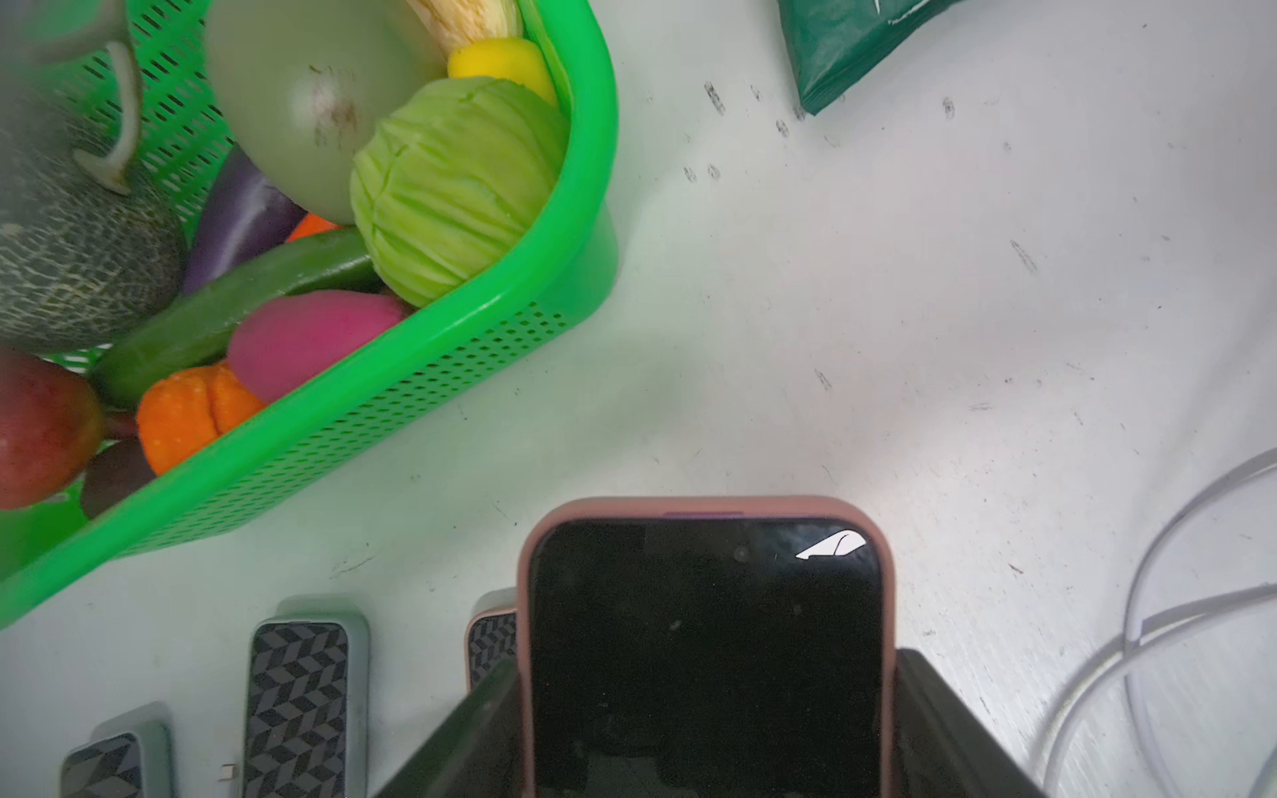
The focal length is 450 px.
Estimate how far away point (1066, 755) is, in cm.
16.9
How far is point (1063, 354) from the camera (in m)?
0.187
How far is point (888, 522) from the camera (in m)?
0.193
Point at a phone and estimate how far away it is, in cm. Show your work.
Position in the image: (707, 633)
Edges: (517, 647), (894, 647)
Size in pixels = 894 - 517 = 377 px
Real size ≈ 6.9 cm
Depth = focal length × real size / size in pixels = 450 × 6.9 / 377 = 8.2 cm
